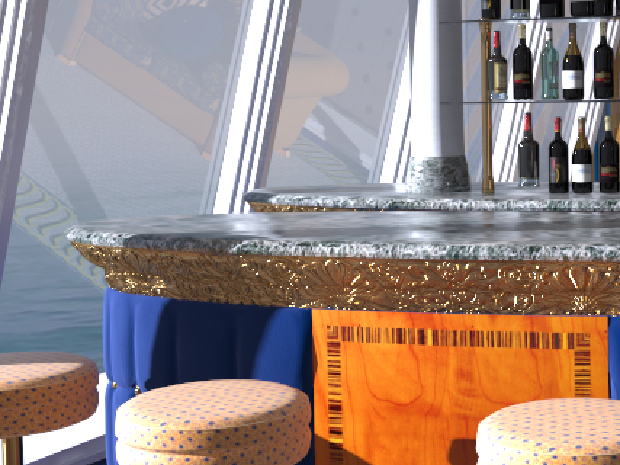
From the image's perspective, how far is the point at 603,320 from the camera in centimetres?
282

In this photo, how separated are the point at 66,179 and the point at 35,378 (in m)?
23.4

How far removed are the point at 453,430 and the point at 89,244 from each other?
1.06 metres

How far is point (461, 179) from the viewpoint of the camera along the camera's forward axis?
424 cm

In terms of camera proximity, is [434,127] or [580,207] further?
[434,127]

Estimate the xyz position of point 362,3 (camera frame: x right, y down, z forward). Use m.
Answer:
(1.15, -5.13, 28.79)

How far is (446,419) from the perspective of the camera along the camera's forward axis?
2.96m

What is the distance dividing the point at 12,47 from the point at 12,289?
73.0 feet

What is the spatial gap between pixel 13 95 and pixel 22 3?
0.30m

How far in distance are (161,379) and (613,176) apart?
1.54m

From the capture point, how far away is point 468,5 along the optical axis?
420 centimetres

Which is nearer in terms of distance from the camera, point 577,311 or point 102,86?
point 577,311

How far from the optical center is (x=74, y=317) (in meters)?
26.8

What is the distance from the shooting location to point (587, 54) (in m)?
4.08

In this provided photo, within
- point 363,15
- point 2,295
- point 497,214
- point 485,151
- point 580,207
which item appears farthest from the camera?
point 363,15

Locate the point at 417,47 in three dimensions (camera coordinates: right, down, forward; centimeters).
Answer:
(35, -61, 423)

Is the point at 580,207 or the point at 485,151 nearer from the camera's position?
the point at 580,207

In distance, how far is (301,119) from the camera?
1122 inches

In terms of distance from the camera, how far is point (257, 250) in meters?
3.04

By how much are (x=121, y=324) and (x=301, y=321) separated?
0.57 meters

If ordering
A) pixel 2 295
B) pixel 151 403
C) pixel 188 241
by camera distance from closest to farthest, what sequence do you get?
pixel 151 403 < pixel 188 241 < pixel 2 295

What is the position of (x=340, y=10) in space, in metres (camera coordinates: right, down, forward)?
(0.66, -4.91, 28.54)

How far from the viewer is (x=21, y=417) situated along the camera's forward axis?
9.81ft
